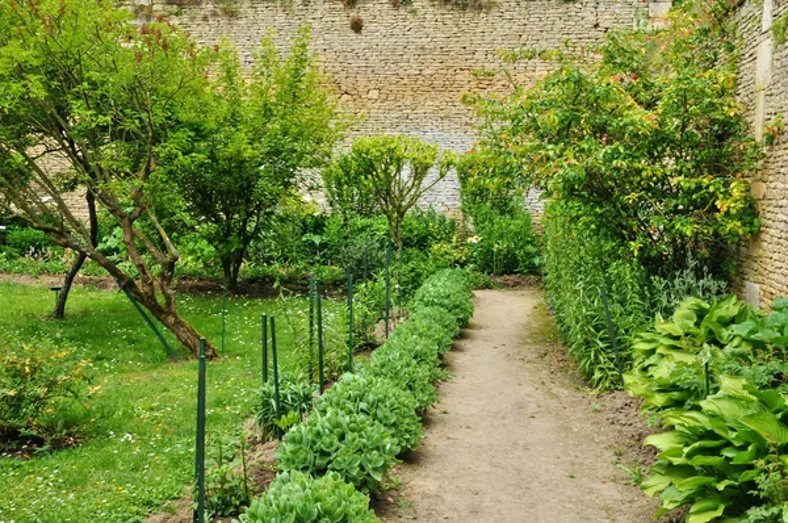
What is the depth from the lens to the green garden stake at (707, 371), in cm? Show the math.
Opposite edges: (706, 355), (708, 395)
Real size across the line of sight ≈ 23.6 cm
Size in pixels = sqrt((708 - 706)^2 + (395 - 355)^2) = 40 px
Focal length ≈ 730 px
Depth = focal length * real size / size in pixels = 730 * 23.6 / 40 = 430.7 cm
